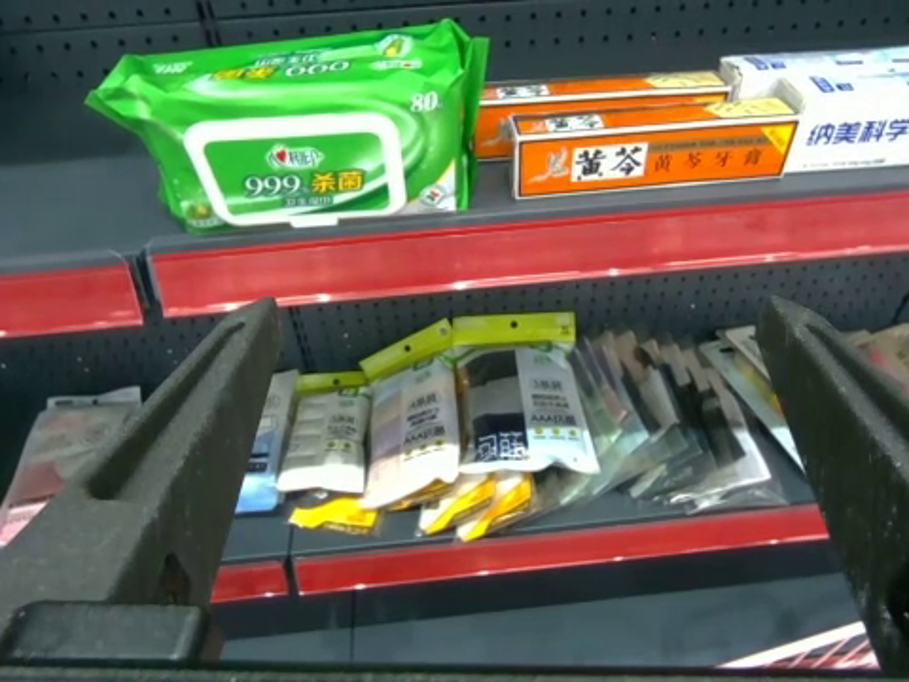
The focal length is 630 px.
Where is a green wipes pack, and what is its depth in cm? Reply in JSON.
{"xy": [307, 133], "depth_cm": 33.9}
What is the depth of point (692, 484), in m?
0.71
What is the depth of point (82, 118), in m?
0.55
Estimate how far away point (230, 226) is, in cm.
39.8
